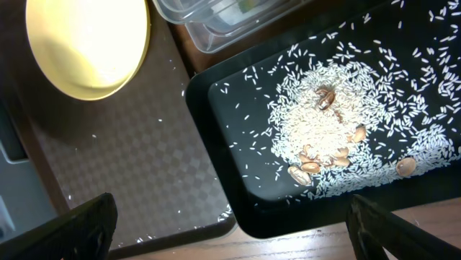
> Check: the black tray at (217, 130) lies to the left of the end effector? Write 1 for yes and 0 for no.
1
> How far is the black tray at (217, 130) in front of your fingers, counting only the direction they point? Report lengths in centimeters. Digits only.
18.1
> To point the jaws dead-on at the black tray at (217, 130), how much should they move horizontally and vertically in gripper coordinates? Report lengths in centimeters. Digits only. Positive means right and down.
-1.5, 4.6
